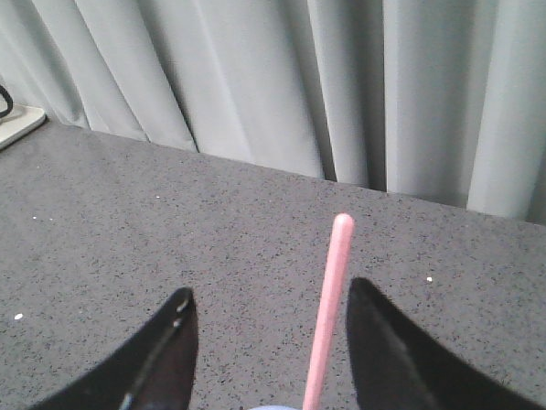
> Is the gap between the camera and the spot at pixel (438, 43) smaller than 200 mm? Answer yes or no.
no
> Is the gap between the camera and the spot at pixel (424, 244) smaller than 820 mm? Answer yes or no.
yes
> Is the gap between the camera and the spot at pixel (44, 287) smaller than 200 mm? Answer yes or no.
no
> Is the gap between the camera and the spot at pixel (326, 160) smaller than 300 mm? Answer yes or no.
no
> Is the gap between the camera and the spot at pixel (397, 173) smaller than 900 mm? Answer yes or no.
yes
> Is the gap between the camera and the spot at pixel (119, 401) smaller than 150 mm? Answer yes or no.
yes
